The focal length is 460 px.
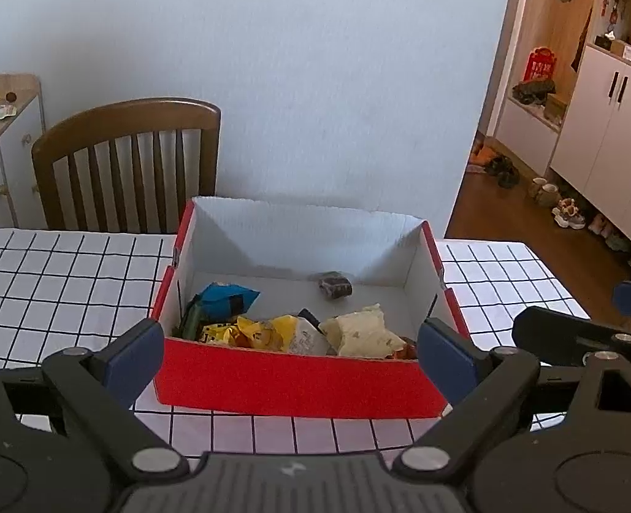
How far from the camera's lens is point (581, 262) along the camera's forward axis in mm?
2099

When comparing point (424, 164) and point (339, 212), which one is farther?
point (424, 164)

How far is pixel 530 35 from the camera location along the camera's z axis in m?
2.593

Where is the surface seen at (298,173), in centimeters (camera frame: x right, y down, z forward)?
(-4.8, -24.0, 132.2)

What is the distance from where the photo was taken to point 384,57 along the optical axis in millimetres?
1143

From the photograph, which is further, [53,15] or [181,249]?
[53,15]

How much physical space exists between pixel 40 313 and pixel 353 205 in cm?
108.8

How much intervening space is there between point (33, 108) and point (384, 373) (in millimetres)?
1050

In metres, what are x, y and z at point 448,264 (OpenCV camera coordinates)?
(0.195, 0.014, 0.654)

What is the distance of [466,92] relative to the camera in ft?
4.120

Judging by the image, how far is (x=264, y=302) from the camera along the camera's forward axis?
543 mm

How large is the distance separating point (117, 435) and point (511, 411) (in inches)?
2.74

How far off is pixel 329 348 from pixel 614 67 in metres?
2.349

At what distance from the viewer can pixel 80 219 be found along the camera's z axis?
94.0 centimetres

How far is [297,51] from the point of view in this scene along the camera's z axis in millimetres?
1087

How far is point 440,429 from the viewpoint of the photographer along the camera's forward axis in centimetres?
7.1

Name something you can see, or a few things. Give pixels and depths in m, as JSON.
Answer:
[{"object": "red box", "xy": [297, 386], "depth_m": 0.384}, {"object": "cream packet", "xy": [361, 334], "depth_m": 0.415}, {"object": "wooden chair", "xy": [158, 116], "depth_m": 0.949}, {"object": "blue packet", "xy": [229, 297], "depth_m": 0.462}]

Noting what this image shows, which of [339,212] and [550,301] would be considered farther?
[550,301]
